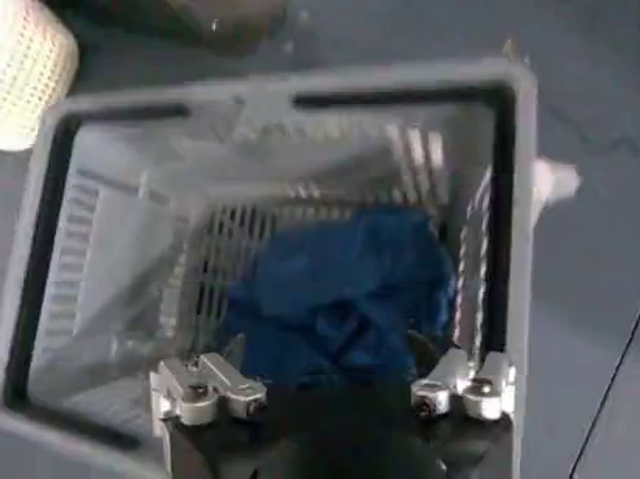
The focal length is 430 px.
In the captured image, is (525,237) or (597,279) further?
(597,279)

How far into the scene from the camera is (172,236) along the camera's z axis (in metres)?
0.576

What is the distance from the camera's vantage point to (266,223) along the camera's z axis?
57.8 cm

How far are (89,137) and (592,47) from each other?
23.14 inches

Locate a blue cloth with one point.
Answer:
(342, 298)

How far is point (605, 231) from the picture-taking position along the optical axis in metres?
0.480

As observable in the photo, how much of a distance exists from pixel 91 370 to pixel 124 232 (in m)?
0.162

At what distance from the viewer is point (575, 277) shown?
48.1 centimetres

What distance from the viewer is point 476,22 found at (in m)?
0.571

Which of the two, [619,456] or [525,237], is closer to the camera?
[525,237]

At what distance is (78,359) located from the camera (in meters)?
0.466

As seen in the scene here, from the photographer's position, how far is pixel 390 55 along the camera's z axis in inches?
23.78

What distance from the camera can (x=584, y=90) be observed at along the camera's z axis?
0.514 m

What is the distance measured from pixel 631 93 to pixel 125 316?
0.648 metres

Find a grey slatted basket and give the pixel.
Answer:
(48, 195)

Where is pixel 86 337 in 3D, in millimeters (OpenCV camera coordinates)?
(-263, 111, 475)

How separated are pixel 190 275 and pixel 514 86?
451mm

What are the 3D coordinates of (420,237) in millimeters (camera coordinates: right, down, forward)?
(104, -2, 450)
